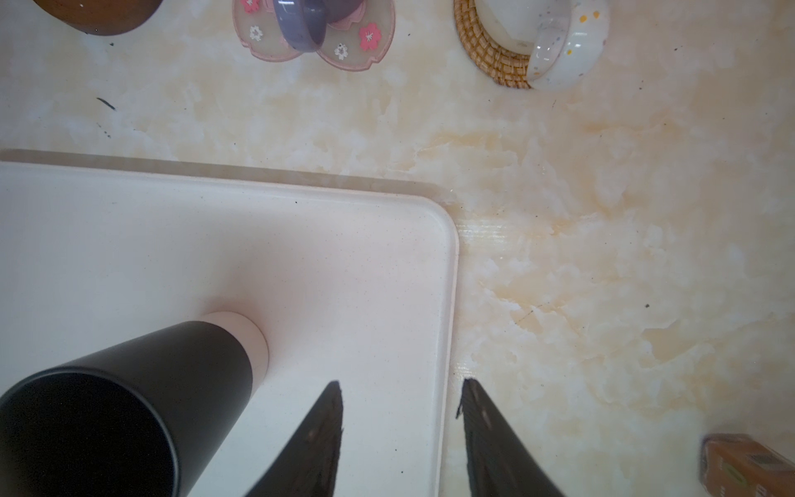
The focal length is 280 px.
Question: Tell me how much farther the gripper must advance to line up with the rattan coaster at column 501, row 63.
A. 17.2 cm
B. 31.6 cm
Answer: A.

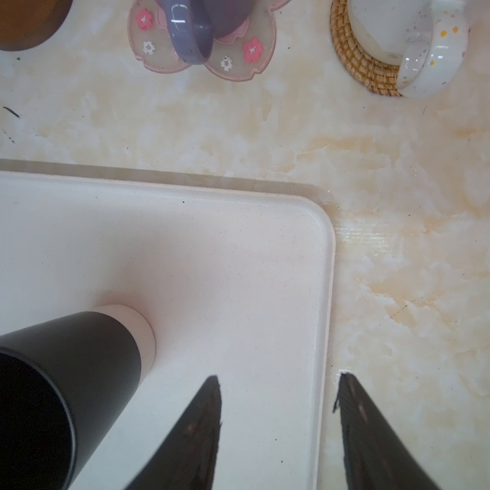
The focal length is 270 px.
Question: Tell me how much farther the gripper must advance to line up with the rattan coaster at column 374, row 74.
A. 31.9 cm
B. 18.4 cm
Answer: B.

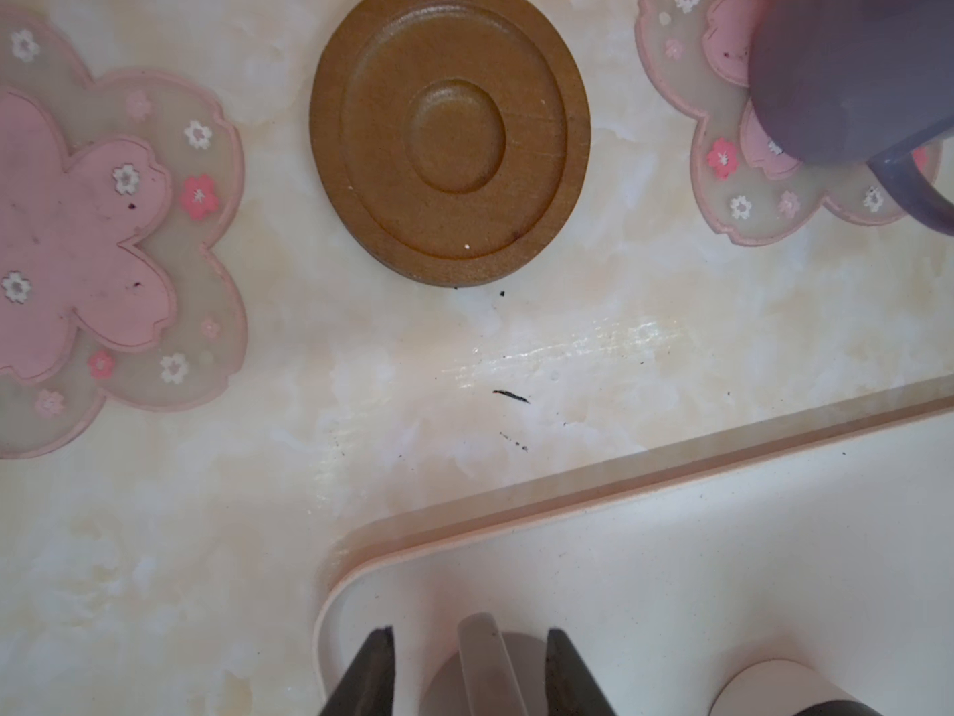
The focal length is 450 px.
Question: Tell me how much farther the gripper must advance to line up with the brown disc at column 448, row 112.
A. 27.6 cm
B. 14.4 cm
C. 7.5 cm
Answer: B.

